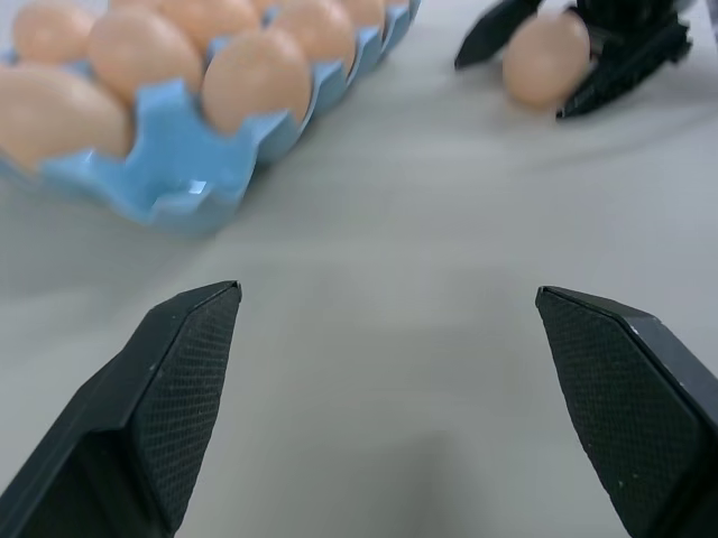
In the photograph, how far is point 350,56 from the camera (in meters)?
0.204

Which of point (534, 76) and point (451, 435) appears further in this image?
point (534, 76)

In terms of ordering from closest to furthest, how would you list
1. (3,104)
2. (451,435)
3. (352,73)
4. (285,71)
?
(451,435)
(3,104)
(285,71)
(352,73)

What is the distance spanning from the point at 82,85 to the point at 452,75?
7.44 inches

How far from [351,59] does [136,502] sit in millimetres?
198

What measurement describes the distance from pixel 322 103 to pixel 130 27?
0.081 m

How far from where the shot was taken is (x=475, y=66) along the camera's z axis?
0.259m

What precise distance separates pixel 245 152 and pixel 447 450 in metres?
0.120

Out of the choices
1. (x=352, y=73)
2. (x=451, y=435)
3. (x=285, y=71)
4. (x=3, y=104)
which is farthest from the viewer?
(x=352, y=73)

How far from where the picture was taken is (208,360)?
3.19 inches

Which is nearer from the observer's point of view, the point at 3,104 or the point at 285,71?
the point at 3,104

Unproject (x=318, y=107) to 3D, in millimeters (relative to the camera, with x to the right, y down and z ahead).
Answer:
(-19, -76, 204)

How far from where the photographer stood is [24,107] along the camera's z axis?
0.460ft

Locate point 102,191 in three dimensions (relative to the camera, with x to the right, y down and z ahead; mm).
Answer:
(-86, -27, 147)

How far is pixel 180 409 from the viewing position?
68 mm

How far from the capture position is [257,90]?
170mm

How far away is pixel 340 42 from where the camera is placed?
0.197 m

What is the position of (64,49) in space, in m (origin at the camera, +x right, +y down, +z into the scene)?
(-0.116, -0.087, 0.171)

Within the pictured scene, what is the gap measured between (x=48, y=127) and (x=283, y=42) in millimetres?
88

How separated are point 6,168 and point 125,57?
59mm

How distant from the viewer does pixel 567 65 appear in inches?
8.17

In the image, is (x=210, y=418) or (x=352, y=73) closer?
(x=210, y=418)

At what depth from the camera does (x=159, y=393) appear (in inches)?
2.44
